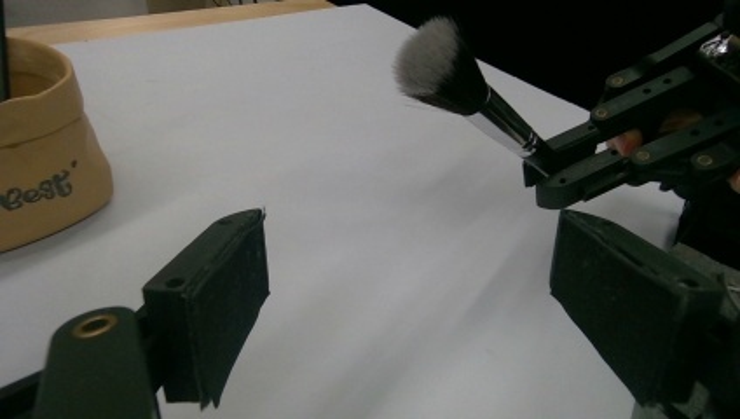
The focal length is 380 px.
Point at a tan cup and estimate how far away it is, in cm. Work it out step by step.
Pixel: (44, 157)
Endpoints: (56, 51), (56, 231)
Span in pixels = 231 - 51 = 180 px
Physical span ≈ 8.9 cm
Distance = focal length × physical span / span in pixels = 380 × 8.9 / 180 = 18.8 cm
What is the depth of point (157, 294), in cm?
6.3
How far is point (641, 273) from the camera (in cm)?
6.8
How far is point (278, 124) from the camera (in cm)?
31.5
